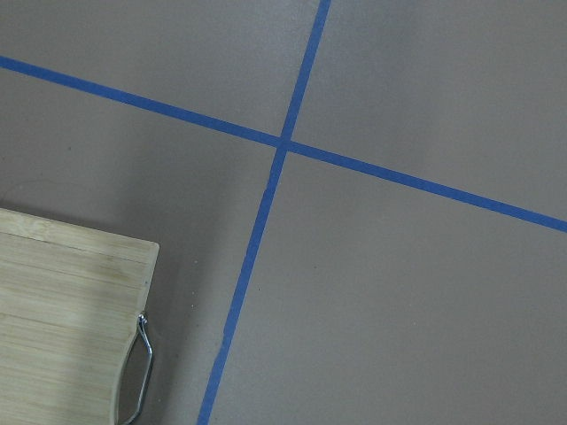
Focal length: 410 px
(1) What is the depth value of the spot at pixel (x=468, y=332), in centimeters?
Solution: 39.1 centimeters
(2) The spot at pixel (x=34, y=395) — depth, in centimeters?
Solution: 34.8 centimeters
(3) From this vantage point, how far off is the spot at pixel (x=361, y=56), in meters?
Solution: 0.396 meters
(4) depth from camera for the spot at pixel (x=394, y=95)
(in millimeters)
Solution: 397 millimeters
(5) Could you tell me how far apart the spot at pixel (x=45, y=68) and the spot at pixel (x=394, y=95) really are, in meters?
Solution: 0.329 meters
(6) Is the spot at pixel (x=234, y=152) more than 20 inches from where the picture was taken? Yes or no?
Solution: No
